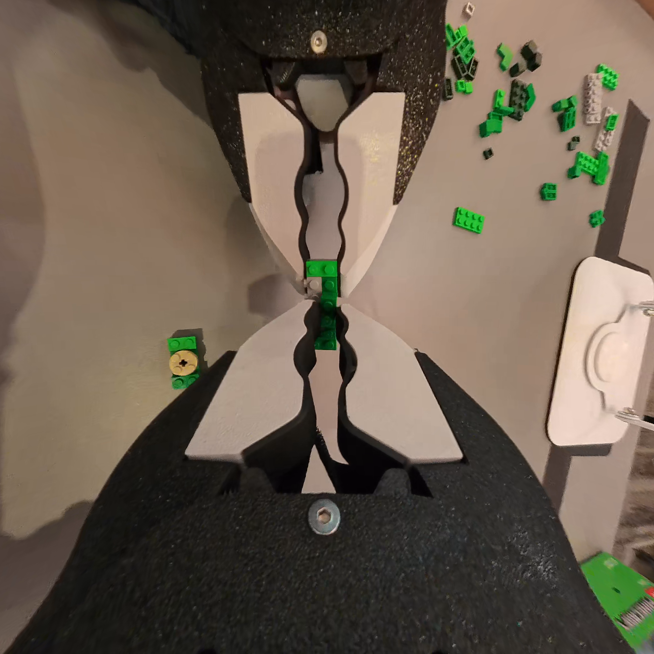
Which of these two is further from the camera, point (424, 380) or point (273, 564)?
point (424, 380)

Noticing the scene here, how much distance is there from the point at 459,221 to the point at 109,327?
28.5 centimetres

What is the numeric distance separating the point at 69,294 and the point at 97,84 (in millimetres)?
123

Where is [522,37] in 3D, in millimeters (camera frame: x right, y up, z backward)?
(184, 273, -258)

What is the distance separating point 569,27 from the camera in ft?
0.908

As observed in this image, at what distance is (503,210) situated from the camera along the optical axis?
0.892ft

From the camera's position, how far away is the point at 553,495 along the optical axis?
34.3 cm

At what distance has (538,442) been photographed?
1.058 feet

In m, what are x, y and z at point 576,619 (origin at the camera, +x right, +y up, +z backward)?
(0.038, -0.044, -0.042)

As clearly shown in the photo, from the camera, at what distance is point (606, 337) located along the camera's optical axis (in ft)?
1.085

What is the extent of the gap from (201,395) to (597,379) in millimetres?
450

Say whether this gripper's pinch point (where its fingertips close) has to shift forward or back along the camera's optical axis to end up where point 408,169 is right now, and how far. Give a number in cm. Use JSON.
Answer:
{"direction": "back", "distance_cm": 2.4}

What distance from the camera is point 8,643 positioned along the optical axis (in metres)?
0.169

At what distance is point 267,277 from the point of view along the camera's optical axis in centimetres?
20.2

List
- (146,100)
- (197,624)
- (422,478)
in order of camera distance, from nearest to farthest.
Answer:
(197,624), (422,478), (146,100)

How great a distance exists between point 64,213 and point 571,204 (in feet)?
1.484

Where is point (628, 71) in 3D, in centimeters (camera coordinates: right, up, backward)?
(34.5, 29.2, -31.3)

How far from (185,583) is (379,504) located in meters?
0.033

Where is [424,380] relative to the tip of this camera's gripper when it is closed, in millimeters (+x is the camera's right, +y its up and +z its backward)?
(30, -26, 59)

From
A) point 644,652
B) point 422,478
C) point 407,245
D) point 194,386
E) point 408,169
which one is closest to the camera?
point 422,478

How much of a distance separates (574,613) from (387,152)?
0.140 metres

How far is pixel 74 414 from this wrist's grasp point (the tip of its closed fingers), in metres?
0.172

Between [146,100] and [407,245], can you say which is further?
[407,245]

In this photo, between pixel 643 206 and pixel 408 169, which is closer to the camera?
pixel 408 169

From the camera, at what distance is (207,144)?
0.181 metres

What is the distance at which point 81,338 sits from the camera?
16.8 cm

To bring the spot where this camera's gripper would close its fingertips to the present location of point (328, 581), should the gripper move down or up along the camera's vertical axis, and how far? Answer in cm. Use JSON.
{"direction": "down", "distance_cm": 4.9}
